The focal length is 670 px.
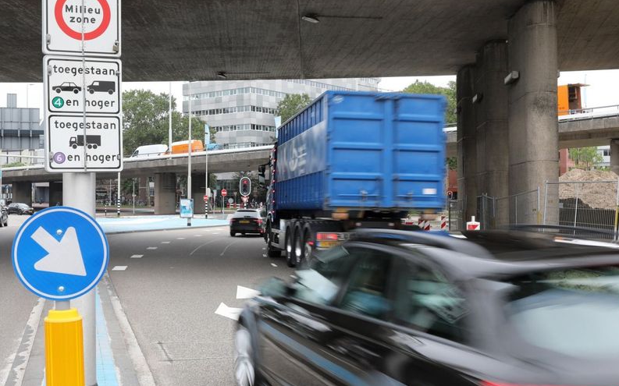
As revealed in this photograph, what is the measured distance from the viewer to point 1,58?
23205mm

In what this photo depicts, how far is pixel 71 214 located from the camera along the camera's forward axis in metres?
3.79

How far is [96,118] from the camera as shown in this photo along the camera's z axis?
14.8ft

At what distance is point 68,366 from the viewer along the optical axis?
3426 mm

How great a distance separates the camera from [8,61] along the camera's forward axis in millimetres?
23751

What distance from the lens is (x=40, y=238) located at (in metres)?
3.68

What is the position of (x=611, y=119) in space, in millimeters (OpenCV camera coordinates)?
(18007, -4373, 39303)

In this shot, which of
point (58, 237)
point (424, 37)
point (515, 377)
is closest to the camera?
point (515, 377)

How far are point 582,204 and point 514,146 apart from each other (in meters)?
2.28

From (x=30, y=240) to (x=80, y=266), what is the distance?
299 millimetres

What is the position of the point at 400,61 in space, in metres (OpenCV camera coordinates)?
(3.28, -4.71, 23.84)

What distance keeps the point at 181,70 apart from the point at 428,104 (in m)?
14.2

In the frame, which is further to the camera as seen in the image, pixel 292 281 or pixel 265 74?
pixel 265 74

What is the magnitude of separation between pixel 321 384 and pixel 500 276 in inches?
53.5

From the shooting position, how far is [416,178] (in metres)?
13.8

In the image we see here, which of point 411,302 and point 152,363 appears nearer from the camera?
point 411,302

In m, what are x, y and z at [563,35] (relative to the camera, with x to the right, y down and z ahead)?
(7.72, -4.78, 20.04)

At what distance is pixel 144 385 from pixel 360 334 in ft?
10.00

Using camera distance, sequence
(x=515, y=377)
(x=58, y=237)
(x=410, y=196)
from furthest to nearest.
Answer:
(x=410, y=196)
(x=58, y=237)
(x=515, y=377)

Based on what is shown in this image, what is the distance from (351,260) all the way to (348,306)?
1.20 feet

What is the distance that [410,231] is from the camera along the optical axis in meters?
3.83

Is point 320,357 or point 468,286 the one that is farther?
point 320,357

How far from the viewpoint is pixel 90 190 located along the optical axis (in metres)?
4.62
